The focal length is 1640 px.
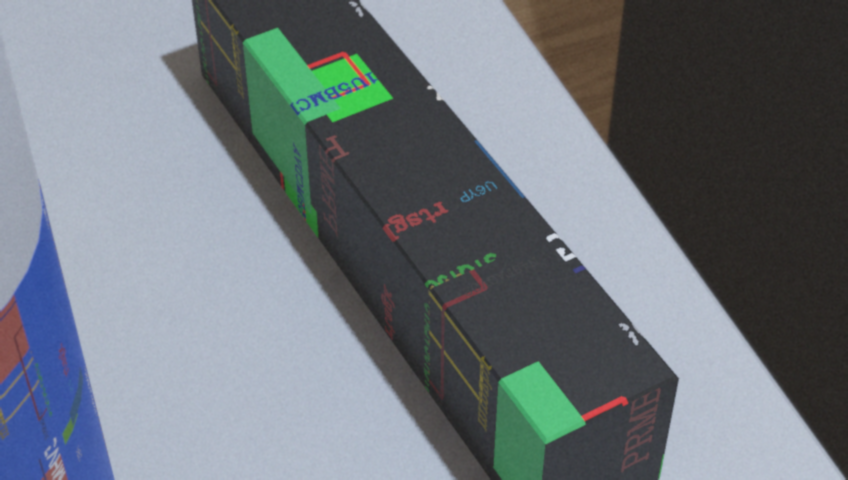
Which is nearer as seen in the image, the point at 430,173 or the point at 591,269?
the point at 430,173

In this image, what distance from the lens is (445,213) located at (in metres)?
0.416

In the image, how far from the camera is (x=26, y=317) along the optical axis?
0.267 metres

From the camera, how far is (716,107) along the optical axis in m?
1.214

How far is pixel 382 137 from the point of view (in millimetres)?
434

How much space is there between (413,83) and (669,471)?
12.5 cm

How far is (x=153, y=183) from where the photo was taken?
19.05 inches

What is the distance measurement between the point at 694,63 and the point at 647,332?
2.649 feet

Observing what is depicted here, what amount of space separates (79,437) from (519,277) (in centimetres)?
13.5

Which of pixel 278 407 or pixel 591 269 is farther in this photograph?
pixel 591 269

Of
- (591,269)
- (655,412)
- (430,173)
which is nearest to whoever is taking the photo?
(655,412)

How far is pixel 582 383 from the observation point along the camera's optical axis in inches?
14.99

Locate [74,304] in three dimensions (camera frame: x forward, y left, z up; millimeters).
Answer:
(453, 96, -18)

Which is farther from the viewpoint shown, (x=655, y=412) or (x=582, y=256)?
(x=582, y=256)

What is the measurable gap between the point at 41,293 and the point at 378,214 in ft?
0.505

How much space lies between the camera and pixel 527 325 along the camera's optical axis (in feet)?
1.287

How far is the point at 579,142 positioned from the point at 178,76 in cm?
12.7

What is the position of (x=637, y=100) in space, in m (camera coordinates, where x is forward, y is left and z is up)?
(1.341, -0.174, 0.114)

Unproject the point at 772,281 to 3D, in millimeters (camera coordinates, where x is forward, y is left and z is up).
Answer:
(1215, -258, -31)

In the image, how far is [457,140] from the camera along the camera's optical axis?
434 millimetres

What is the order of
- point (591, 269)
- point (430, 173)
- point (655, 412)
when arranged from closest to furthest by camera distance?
1. point (655, 412)
2. point (430, 173)
3. point (591, 269)

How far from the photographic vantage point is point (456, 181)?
0.424m

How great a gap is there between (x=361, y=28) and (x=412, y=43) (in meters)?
0.063
